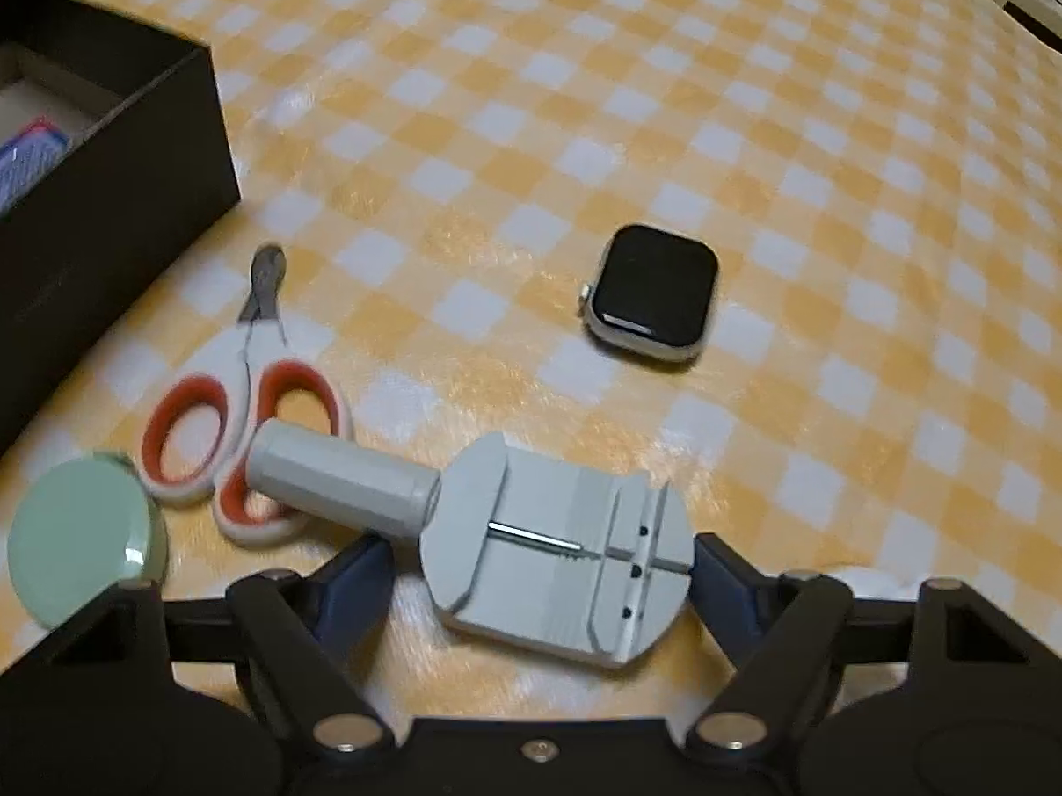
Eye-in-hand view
Let me know the depth of the black smartwatch at column 651, row 293. 0.198 meters
What's the length of the vector from the black smartwatch at column 651, row 293 to the green round disc at column 89, row 527? 0.176 meters
How broad is the black smartwatch at column 651, row 293? 0.036 meters
